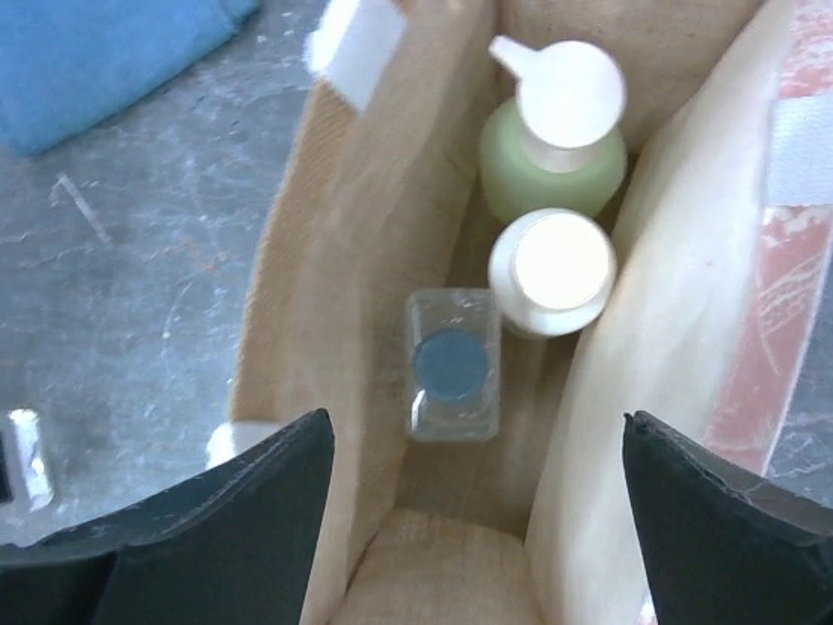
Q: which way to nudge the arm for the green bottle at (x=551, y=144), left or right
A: The answer is right.
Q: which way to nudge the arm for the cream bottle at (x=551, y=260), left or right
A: The answer is right.
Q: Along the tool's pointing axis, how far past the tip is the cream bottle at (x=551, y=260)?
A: 14.1 centimeters more.
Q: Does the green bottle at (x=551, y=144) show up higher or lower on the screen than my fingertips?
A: The green bottle at (x=551, y=144) is higher in the image.
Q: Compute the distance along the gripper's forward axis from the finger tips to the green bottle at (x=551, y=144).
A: Close to 16.2 centimeters.
